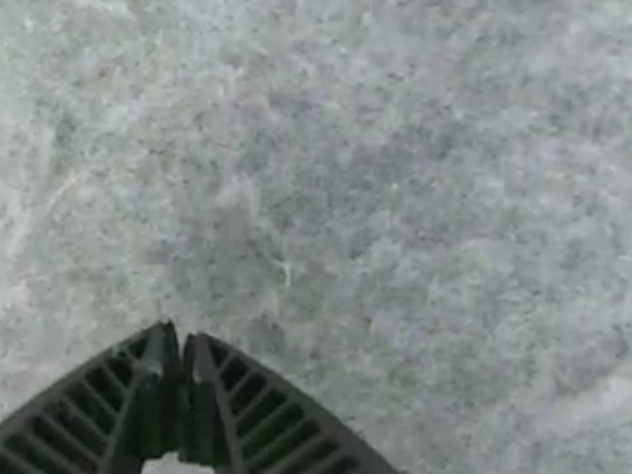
Estimate, in the real 3D scene, the distance from the point at <315, 454> to the point at <304, 324>. Answer in m. A rough figure will do. Format: JSON
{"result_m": 0.05}
Please tell me the depth of the point at <114, 179> as seen from the camera. Answer in m. A rough figure will do. Format: JSON
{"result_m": 0.16}
What's the camera's distance to the point at <392, 428>? Answer in m. A rough figure will do. Format: JSON
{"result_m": 0.15}
Find the distance between the point at <502, 381> and the camera. Answer in m. A rough figure will do. Format: JSON
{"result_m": 0.15}
What's the distance to the point at <460, 258> from the camera position? Answer in m. A rough figure will do. Format: JSON
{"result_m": 0.16}
If I'm looking through this camera, how far away is the point at <388, 430>? Answer in m. A rough figure will do. Format: JSON
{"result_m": 0.15}
From this vantage point, how far off is the point at <315, 454>? Answer in m. A rough figure will do. Format: JSON
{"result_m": 0.10}
